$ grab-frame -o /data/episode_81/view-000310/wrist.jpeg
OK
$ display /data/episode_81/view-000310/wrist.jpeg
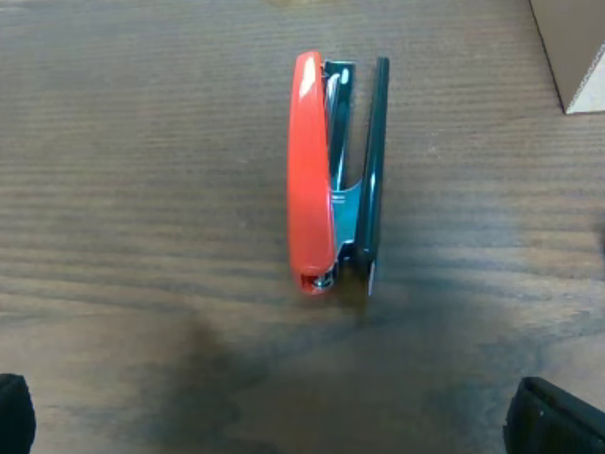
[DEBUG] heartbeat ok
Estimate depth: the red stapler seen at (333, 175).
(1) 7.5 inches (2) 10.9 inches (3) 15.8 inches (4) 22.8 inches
1

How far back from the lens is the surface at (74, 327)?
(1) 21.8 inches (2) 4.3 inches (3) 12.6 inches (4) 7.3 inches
4

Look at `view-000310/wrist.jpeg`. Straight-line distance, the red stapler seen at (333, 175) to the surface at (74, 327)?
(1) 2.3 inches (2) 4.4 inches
2

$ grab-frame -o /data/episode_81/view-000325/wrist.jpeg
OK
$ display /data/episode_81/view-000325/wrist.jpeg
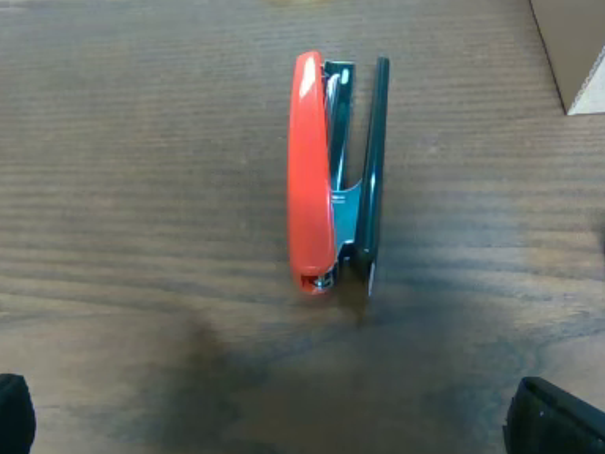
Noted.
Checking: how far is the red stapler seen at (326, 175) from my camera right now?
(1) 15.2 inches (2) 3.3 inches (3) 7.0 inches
3

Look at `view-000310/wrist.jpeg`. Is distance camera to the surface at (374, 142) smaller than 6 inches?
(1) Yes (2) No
2

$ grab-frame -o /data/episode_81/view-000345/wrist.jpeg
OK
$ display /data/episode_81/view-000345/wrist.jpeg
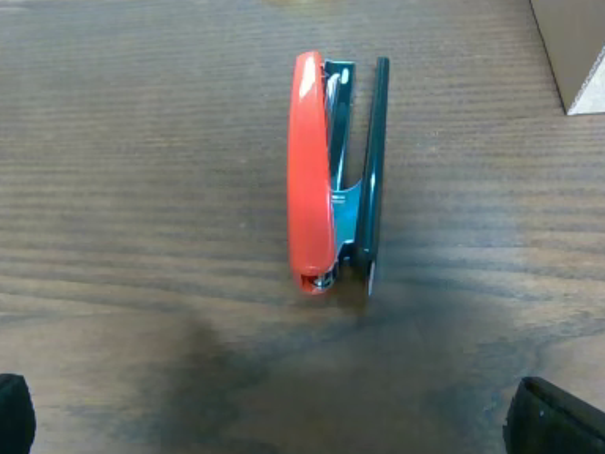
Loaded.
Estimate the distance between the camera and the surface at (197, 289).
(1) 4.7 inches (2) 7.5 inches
2

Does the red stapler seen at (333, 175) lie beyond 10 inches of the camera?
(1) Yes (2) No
2

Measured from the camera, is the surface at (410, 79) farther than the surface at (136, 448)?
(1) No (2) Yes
2

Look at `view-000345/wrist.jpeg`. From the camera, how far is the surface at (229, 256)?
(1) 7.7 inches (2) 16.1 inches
1

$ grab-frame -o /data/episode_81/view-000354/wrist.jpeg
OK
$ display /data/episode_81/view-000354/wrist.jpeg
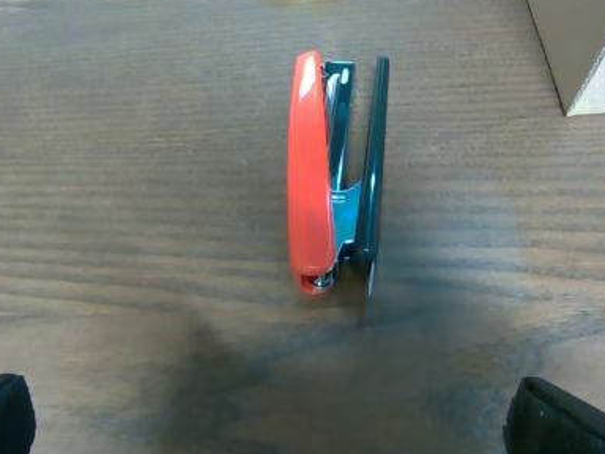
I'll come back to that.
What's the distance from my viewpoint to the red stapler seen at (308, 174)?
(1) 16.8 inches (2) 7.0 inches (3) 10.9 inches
2

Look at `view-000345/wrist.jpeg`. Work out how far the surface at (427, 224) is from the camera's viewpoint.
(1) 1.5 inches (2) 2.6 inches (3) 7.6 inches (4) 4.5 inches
3

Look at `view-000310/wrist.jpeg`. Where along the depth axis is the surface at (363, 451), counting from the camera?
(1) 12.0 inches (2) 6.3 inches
2

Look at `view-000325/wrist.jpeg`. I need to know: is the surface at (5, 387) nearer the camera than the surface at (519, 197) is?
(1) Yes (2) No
1

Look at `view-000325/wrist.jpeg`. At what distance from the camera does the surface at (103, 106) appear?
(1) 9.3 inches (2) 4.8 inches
1

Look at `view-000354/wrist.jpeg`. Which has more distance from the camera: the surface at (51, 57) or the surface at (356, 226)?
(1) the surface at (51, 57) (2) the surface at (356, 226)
1

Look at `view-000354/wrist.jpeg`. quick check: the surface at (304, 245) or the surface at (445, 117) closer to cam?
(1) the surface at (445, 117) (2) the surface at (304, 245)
2

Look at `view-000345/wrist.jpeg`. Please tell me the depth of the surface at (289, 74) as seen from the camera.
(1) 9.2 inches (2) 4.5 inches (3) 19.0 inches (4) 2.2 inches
1

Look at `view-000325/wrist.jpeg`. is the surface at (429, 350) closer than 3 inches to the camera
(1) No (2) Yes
1

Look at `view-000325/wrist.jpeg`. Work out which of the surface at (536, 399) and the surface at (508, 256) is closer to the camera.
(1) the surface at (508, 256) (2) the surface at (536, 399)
2

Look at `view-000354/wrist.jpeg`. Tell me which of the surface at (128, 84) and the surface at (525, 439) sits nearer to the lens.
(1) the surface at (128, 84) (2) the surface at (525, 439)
2

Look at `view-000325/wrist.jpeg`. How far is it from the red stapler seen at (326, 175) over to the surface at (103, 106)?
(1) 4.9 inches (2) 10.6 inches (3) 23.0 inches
1

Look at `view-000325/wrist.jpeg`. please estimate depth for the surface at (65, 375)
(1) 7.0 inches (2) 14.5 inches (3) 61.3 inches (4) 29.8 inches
1

